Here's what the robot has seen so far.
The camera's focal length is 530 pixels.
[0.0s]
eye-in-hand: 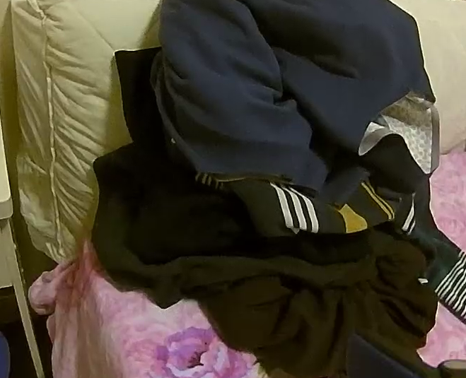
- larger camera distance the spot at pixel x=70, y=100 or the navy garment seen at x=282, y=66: spot at pixel x=70, y=100
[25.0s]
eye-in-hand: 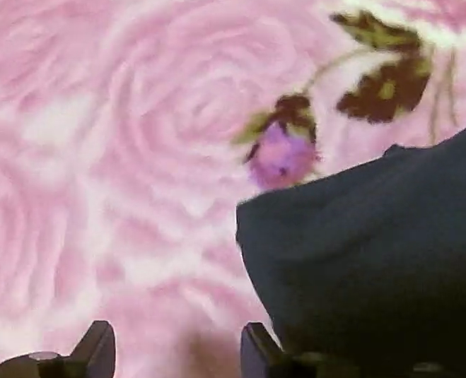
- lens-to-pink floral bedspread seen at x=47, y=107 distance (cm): 28
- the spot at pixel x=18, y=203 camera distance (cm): 27
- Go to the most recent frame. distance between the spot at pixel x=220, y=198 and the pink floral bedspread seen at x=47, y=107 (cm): 12
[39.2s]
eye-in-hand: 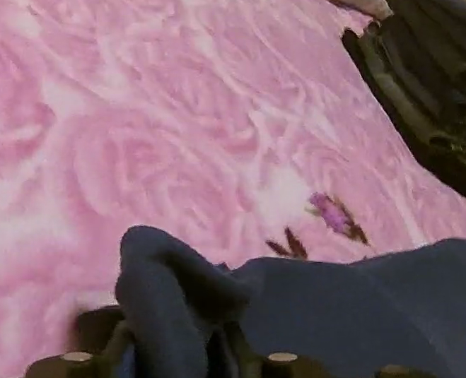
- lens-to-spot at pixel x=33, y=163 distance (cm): 21
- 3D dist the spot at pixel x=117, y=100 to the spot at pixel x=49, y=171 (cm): 8
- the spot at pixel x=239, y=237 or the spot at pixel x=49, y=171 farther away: spot at pixel x=239, y=237
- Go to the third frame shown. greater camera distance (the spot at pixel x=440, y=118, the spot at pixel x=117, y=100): spot at pixel x=440, y=118
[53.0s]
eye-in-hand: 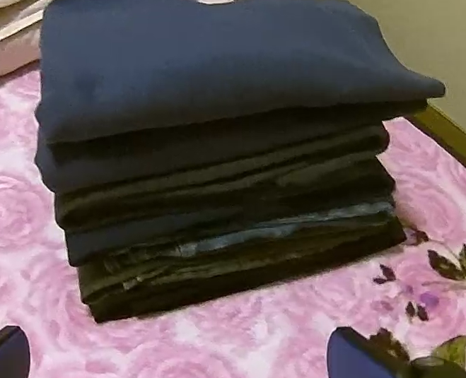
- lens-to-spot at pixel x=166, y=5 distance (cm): 49
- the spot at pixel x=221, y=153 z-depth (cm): 42
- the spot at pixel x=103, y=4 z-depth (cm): 49
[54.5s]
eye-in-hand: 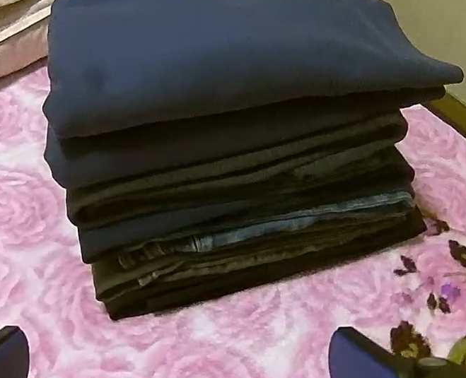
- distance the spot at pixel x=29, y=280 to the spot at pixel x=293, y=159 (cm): 29
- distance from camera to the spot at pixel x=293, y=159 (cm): 44
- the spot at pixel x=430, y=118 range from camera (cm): 74
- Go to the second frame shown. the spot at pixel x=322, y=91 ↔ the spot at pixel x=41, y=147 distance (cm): 15
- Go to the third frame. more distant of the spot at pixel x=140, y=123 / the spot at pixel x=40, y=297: spot at pixel x=140, y=123
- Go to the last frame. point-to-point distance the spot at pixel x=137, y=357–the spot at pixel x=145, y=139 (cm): 20
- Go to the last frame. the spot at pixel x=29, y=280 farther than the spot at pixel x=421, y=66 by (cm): 7
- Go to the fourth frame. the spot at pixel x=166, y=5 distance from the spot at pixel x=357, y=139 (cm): 22
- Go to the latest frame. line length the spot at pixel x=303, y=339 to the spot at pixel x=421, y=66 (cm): 27
